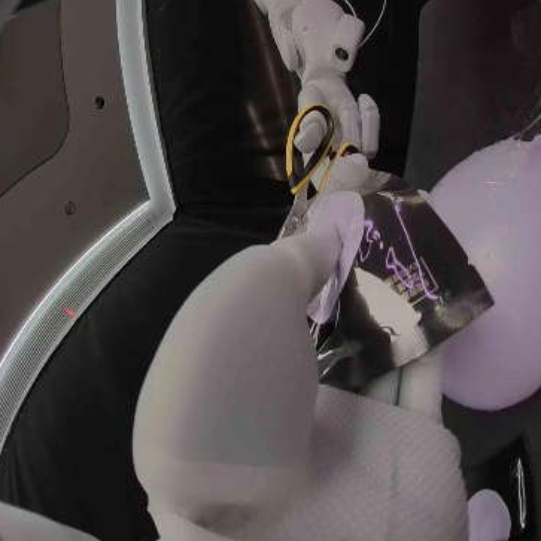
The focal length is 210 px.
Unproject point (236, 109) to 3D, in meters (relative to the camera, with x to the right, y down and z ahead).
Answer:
(-0.218, -0.789, 1.091)

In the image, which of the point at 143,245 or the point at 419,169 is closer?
the point at 419,169

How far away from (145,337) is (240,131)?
3.534 ft

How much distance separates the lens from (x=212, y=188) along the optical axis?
4.766 feet

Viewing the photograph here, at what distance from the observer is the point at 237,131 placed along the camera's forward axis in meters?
1.17

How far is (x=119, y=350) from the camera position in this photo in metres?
0.80

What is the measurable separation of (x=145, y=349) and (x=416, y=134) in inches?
48.00

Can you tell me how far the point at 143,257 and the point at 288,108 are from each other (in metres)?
1.25

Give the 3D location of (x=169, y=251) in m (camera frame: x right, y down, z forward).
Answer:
(-0.710, -0.115, 1.318)

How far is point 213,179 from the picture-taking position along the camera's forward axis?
1.41 meters

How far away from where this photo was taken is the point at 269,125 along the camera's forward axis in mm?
1087

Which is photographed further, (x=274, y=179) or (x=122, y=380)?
(x=274, y=179)

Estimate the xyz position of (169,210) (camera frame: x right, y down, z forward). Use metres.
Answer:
(-0.878, -0.419, 1.611)

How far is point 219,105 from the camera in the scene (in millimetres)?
1104

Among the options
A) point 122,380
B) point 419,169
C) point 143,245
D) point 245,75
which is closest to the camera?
point 419,169

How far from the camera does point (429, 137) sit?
0.40 metres

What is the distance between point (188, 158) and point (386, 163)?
133.9 cm

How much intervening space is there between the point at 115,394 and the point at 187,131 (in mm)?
1364

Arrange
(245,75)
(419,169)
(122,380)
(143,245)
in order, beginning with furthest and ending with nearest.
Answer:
(143,245) → (245,75) → (122,380) → (419,169)

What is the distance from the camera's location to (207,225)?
4.786 ft

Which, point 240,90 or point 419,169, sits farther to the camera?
point 240,90

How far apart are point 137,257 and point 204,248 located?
1.913 feet

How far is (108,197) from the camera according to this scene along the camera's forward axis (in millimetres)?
1105
